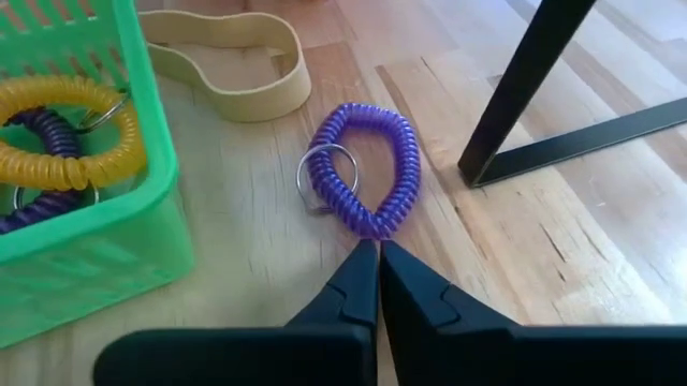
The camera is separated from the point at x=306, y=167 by 12.9cm.
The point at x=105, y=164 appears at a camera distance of 10.6cm.
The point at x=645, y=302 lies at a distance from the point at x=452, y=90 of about 10.4cm.
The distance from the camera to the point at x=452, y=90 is 15.5cm.
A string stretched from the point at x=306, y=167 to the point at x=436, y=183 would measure 4.8cm.
